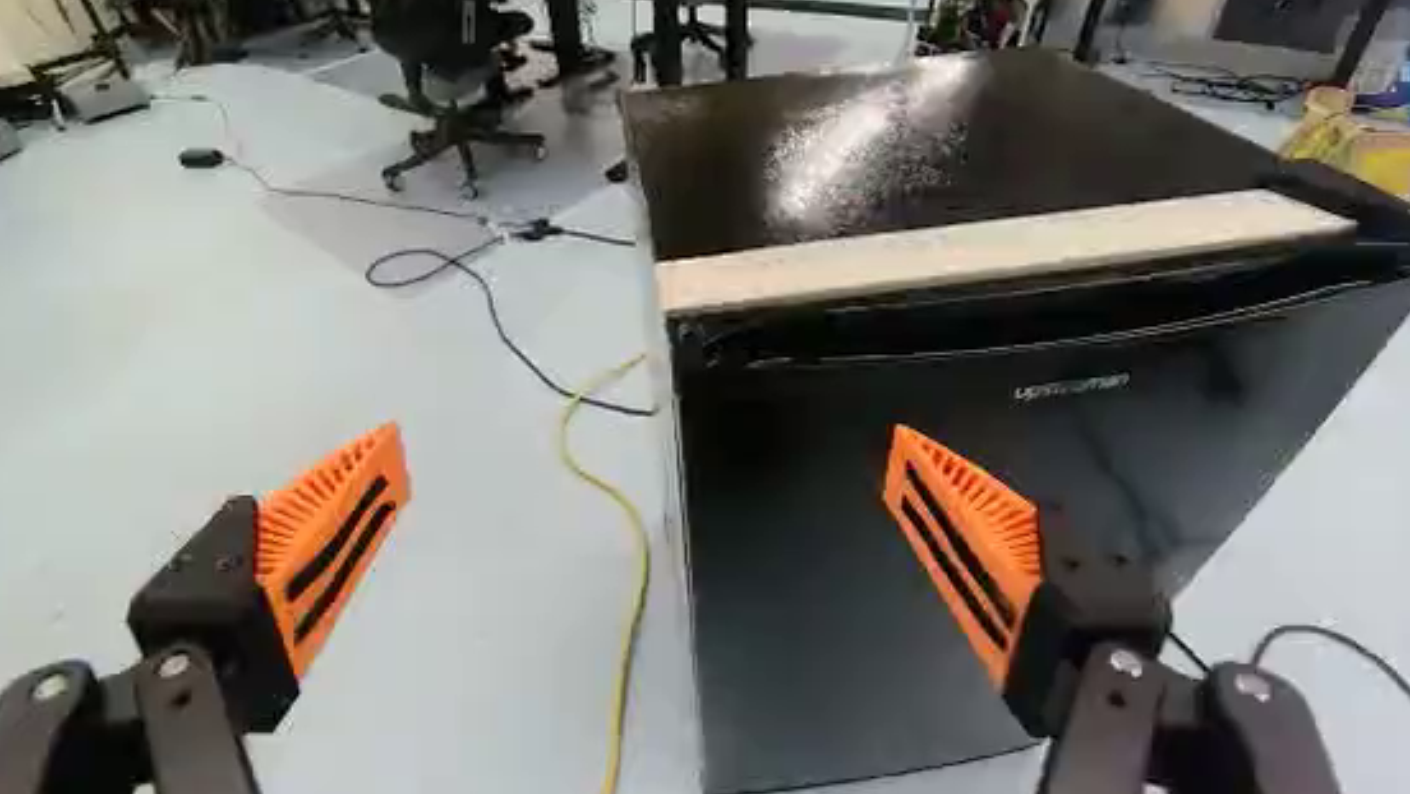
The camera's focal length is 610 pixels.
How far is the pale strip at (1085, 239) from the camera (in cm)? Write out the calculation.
True size ≈ 42.1 cm
Edge pixels: (657, 292), (1321, 211)
Apparent size = sqrt((1321 - 657)^2 + (292 - 211)^2) = 669 px
Depth = focal length * true size / apparent size = 610 * 42.1 / 669 = 38.4 cm
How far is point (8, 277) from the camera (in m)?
2.112
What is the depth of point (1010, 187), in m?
0.426
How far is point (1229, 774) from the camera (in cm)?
9.3
